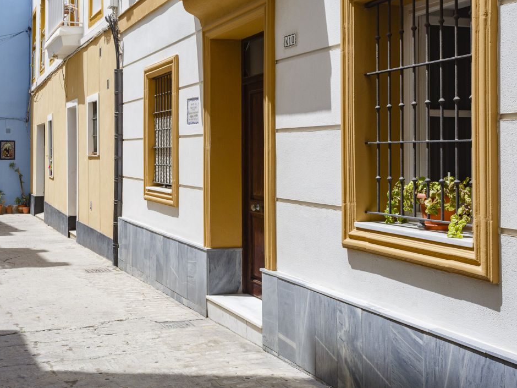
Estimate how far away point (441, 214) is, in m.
4.03
